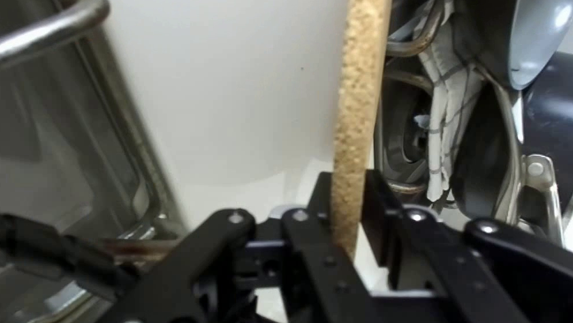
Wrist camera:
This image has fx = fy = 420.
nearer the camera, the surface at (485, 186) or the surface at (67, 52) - The surface at (67, 52).
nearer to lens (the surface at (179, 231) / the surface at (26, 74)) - The surface at (26, 74).
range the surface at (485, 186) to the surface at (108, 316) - 13.0 inches.
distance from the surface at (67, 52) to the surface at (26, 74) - 0.6 inches.
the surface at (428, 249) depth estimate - 4.1 inches.
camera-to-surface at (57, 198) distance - 6.5 inches.
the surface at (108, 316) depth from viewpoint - 3.3 inches.
